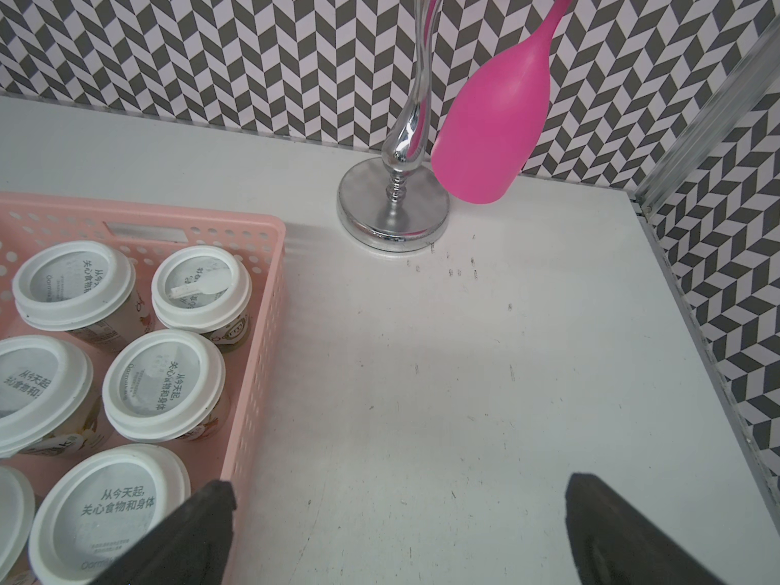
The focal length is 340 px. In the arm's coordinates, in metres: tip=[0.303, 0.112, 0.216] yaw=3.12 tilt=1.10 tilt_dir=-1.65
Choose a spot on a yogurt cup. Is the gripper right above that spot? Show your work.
Yogurt cup: at (18, 399)
Going straight down, the gripper lands at: (354, 535)
Error right in the picture ≈ -0.221 m
Error up in the picture ≈ 0.061 m
Picture right, in the arm's axes = (cos(yaw), sin(yaw)) = (cos(3.12), sin(3.12)) = (-1.000, 0.022)
Picture up, in the arm's axes = (-sin(yaw), cos(yaw)) = (-0.022, -1.000)
Move = error right × picture right + error up × picture up = -0.221 × (-1.000, 0.022) + 0.061 × (-0.022, -1.000) = (0.220, -0.066) m
New position = tip + move = (0.303, 0.112) + (0.220, -0.066) = (0.523, 0.046) m
Length of the move = √(0.220² + (-0.066)²) = 0.230 m
Lined up (within 0.02 m)? 0.230 ≥ 0.02, so no
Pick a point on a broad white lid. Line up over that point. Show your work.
Broad white lid: at (134, 477)
Going straight down, the gripper lands at: (354, 535)
Error right in the picture ≈ -0.136 m
Error up in the picture ≈ 0.021 m
Picture right, in the arm's axes = (cos(yaw), sin(yaw)) = (cos(3.12), sin(3.12)) = (-1.000, 0.022)
Picture up, in the arm's axes = (-sin(yaw), cos(yaw)) = (-0.022, -1.000)
Move = error right × picture right + error up × picture up = -0.136 × (-1.000, 0.022) + 0.021 × (-0.022, -1.000) = (0.136, -0.024) m
New position = tip + move = (0.303, 0.112) + (0.136, -0.024) = (0.439, 0.088) m
Length of the move = √(0.136² + (-0.024)²) = 0.138 m
Lined up before moving (within 0.02 m)? 0.138 ≥ 0.02, so no
